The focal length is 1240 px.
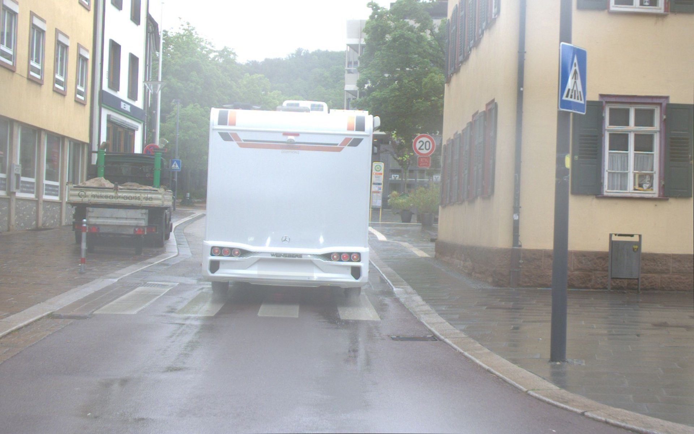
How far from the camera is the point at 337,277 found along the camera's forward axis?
16297 millimetres

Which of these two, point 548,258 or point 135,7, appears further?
point 135,7

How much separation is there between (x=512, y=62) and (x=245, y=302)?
6907 millimetres

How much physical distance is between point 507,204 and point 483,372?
10.2m

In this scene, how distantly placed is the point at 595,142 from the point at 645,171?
991 mm

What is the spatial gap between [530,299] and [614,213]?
198 cm

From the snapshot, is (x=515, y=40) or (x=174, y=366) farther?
(x=515, y=40)

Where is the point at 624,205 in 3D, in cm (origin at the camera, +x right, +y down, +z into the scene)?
(459, -12, 2031)

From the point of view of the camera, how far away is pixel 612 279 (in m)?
20.2

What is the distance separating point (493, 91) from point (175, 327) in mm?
11197

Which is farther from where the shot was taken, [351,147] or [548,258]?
[548,258]

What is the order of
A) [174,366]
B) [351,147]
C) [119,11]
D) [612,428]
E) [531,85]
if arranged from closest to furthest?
[612,428], [174,366], [351,147], [531,85], [119,11]

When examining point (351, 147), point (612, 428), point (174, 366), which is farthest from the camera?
point (351, 147)

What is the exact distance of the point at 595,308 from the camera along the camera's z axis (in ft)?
66.4

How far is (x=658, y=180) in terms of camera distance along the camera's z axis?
2043 cm

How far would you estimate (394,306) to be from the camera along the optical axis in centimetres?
1642

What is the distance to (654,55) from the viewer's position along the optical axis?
20.4m

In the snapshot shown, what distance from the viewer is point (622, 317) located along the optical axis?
20.1 meters

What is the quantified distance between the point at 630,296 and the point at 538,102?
11.4 feet

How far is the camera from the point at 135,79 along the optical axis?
4885cm

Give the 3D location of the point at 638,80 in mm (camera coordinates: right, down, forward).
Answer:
(4834, -2158, 20393)

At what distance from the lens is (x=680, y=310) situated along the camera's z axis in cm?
2024

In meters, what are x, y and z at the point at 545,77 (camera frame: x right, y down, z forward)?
(3.31, -2.21, 20.36)
